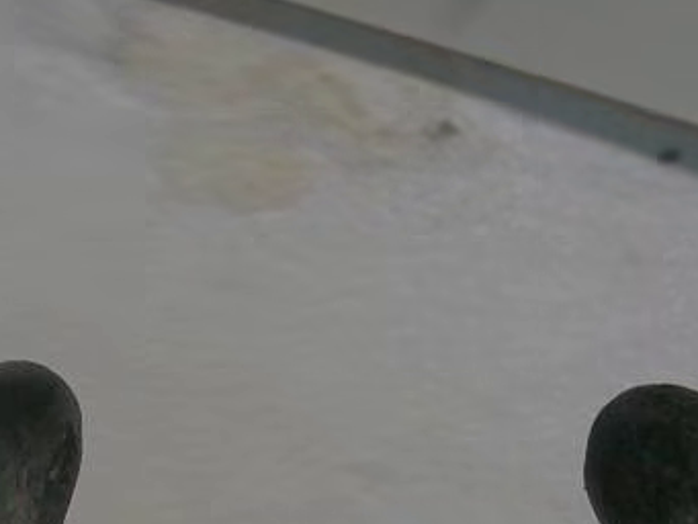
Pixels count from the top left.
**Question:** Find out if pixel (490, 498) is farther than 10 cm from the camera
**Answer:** yes

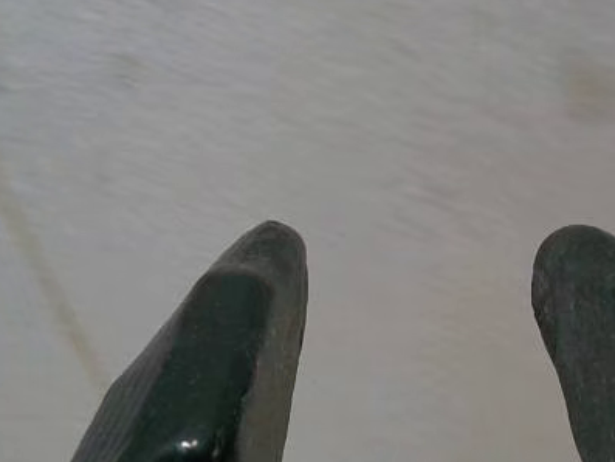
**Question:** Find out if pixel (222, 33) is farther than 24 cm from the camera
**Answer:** no

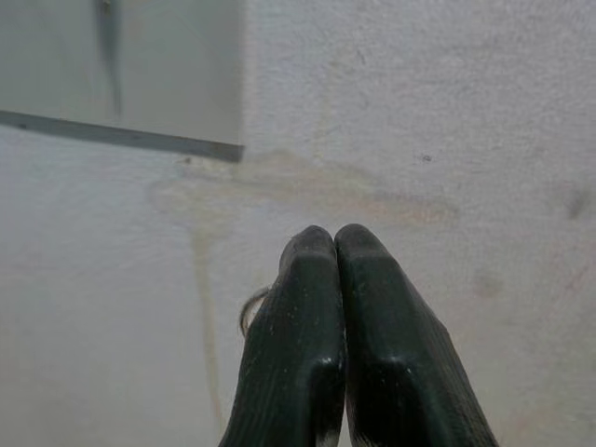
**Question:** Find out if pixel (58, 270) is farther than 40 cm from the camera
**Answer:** no

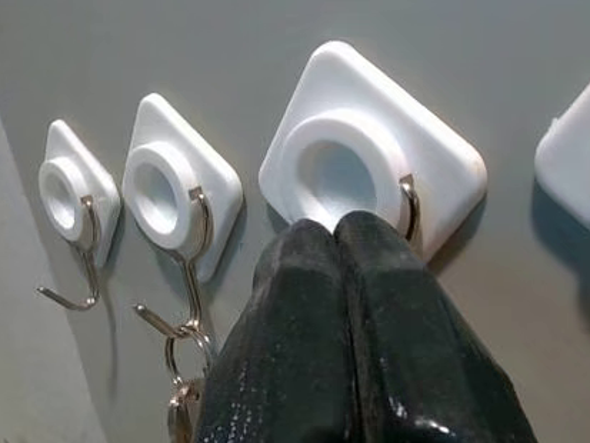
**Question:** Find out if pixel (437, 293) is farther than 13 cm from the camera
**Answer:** no

